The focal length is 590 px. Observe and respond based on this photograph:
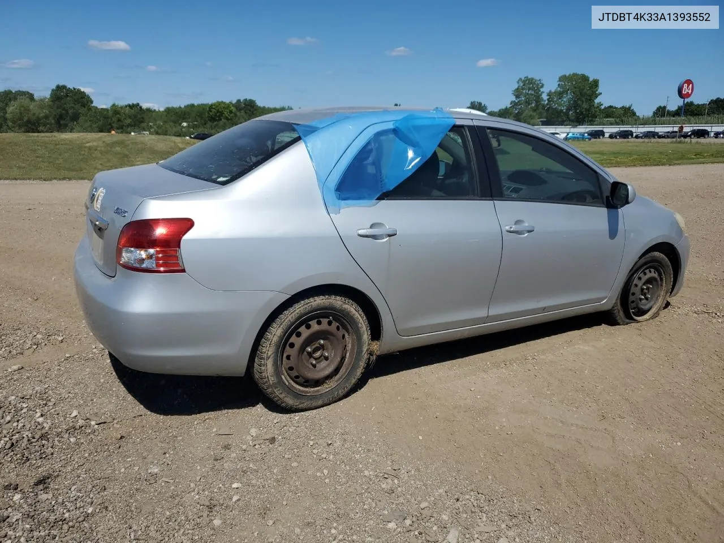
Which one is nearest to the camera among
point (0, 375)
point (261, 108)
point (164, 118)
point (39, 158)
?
point (0, 375)

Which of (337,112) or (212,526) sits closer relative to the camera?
(212,526)

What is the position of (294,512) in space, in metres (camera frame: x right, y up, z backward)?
(-0.32, -1.15, -2.80)

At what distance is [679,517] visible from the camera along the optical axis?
9.45 feet

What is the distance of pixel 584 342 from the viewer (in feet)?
16.3

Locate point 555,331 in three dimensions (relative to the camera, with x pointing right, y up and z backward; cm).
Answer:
(172, -54, -522)

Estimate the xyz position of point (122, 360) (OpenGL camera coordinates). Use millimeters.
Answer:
(-1352, -503, -3318)

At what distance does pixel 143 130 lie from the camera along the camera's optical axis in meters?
51.2

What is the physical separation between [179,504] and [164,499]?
0.08 meters

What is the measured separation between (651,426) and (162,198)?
3.23 m

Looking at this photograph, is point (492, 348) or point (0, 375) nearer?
point (0, 375)

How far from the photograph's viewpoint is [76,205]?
10844mm

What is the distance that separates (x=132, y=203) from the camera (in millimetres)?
3205

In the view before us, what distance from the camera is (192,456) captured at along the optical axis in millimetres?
3209

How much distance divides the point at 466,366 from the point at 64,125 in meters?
66.5

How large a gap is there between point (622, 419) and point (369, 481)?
177 centimetres

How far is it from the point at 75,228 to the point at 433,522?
7595mm

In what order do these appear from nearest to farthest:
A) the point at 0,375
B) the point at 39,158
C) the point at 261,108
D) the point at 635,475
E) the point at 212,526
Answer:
the point at 212,526
the point at 635,475
the point at 0,375
the point at 39,158
the point at 261,108

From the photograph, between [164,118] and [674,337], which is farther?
[164,118]

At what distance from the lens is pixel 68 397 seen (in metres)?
3.75

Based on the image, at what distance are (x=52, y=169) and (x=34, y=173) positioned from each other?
5.59 feet

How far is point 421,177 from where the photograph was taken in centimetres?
389

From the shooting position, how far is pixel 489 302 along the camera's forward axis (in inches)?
167
